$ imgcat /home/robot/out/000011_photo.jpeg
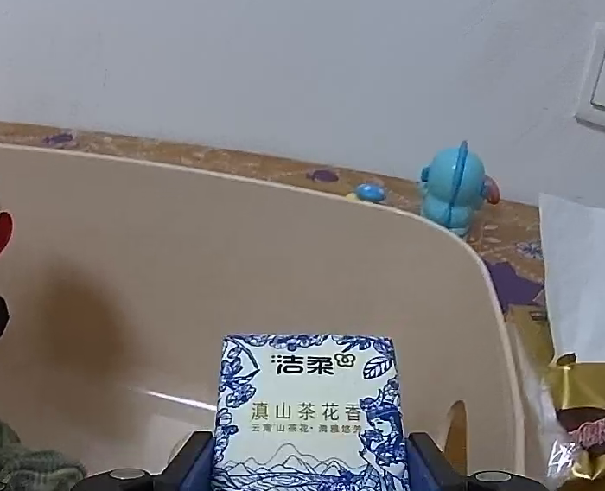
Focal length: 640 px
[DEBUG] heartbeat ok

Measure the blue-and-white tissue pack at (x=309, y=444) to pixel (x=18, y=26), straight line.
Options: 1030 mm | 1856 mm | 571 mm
571 mm

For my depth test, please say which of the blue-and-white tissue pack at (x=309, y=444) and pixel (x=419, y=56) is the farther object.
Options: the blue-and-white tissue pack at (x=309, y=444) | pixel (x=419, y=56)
pixel (x=419, y=56)

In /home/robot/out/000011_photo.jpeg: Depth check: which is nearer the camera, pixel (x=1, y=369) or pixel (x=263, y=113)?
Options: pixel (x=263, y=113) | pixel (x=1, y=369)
pixel (x=1, y=369)

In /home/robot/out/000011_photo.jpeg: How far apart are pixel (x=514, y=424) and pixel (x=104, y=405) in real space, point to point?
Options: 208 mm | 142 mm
208 mm

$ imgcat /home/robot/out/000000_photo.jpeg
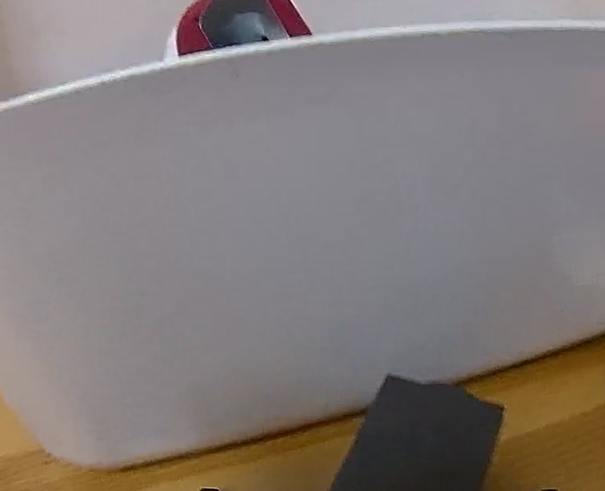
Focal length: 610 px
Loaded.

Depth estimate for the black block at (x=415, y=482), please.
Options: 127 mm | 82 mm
127 mm

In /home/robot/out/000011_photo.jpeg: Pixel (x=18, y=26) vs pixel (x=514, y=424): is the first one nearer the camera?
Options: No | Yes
No

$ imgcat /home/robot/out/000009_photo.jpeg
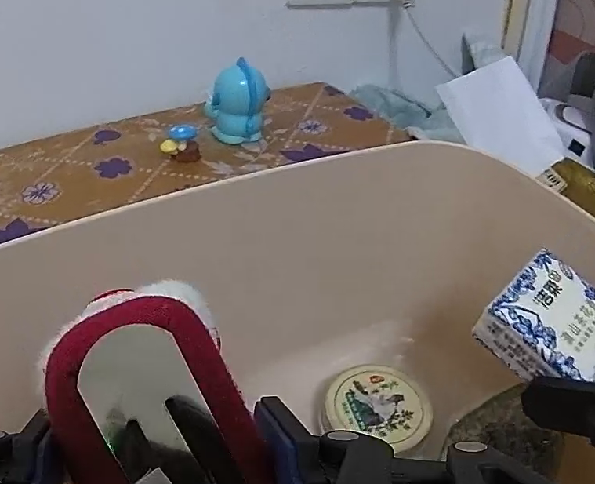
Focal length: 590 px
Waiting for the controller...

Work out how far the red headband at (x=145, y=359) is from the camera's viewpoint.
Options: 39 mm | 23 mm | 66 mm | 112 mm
112 mm

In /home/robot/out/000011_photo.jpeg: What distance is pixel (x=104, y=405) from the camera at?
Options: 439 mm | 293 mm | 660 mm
293 mm

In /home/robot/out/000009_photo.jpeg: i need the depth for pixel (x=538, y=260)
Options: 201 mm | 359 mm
201 mm

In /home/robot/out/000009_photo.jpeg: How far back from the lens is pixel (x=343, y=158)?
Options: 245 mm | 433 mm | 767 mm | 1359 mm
245 mm

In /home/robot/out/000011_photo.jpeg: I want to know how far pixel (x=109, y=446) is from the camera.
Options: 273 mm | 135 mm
273 mm

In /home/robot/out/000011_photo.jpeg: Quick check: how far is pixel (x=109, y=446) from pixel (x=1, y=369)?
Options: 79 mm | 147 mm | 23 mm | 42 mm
79 mm

